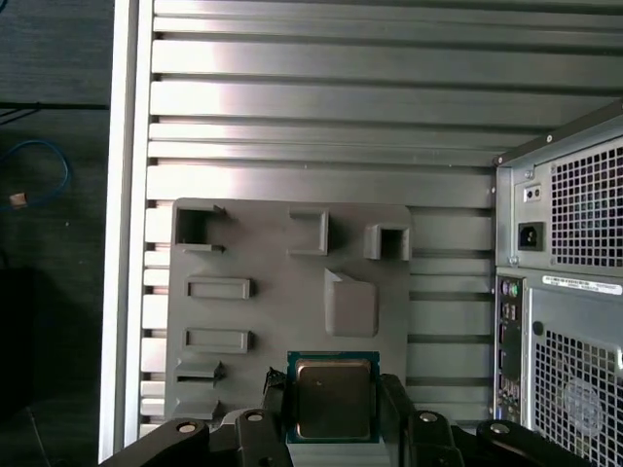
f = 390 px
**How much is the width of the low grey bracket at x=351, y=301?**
2.8 centimeters

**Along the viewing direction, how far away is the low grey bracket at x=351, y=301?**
21.1 centimeters

